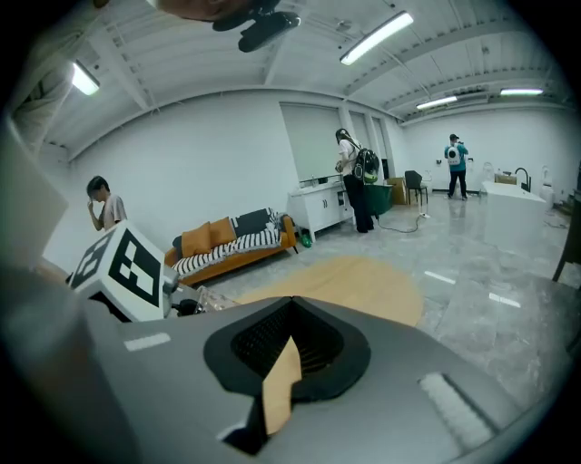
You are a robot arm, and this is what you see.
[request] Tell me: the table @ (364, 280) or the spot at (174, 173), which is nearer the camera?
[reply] The table @ (364, 280).
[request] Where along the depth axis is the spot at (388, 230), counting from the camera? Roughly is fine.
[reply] Roughly 1.8 m.
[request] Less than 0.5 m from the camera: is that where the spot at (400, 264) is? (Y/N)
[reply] N.
